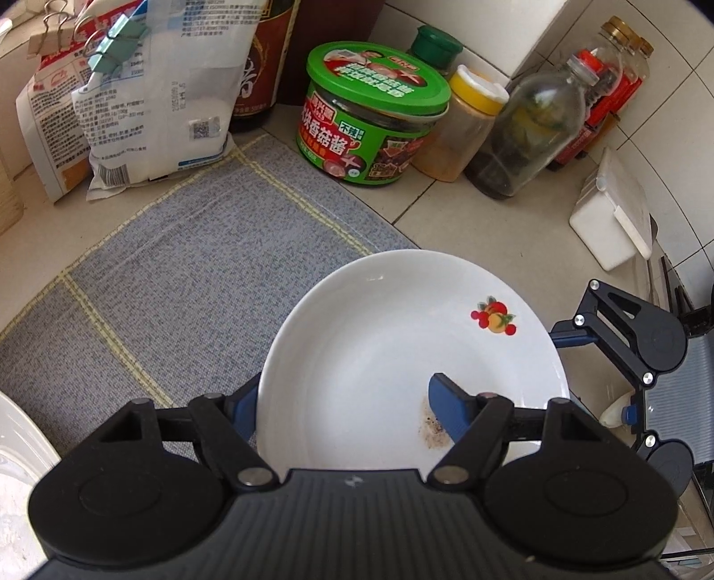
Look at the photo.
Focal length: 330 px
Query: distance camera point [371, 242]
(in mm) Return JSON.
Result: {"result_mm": 216}
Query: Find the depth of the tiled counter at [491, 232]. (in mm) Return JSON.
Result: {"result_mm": 270}
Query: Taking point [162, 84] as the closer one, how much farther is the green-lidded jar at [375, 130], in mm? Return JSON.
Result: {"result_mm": 56}
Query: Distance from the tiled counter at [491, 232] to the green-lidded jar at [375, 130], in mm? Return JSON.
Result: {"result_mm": 142}
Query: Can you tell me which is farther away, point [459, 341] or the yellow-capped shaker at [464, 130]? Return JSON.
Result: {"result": "yellow-capped shaker at [464, 130]"}
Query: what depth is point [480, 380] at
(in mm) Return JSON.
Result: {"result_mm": 178}
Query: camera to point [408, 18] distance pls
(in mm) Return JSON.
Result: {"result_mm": 226}
